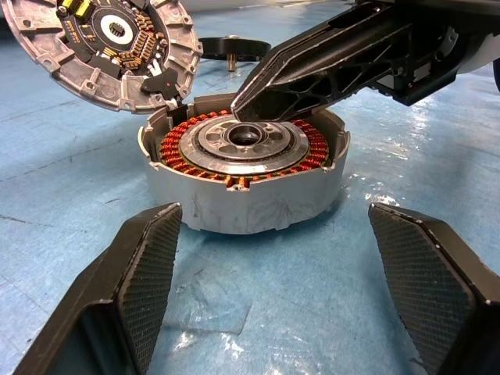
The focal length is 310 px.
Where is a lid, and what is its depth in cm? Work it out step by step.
Position in the image: (127, 55)
Opposite edges: (30, 56), (200, 56)
Span in the image = 200 - 30 = 170 px
Actual span ≈ 8.7 cm
Distance from the camera = focal length × actual span / span in the image = 310 × 8.7 / 170 = 15.9 cm
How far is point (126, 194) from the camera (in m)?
0.154
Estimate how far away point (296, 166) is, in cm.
13.2
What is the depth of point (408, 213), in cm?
8.8
